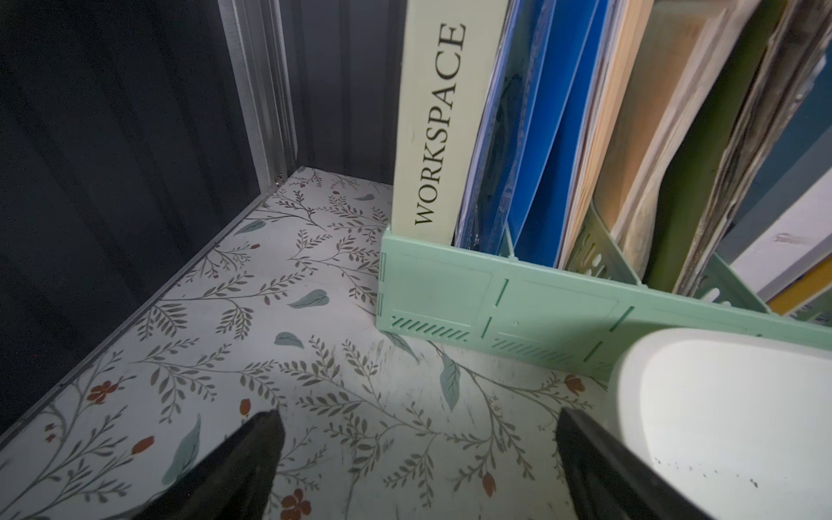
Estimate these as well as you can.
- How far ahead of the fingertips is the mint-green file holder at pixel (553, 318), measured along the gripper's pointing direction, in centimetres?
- approx. 9.9 centimetres
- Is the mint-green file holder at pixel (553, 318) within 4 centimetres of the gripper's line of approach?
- no
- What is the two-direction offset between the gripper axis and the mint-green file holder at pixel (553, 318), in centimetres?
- right 9.4 centimetres / down 3.6 centimetres
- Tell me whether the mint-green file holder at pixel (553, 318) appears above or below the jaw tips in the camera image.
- above
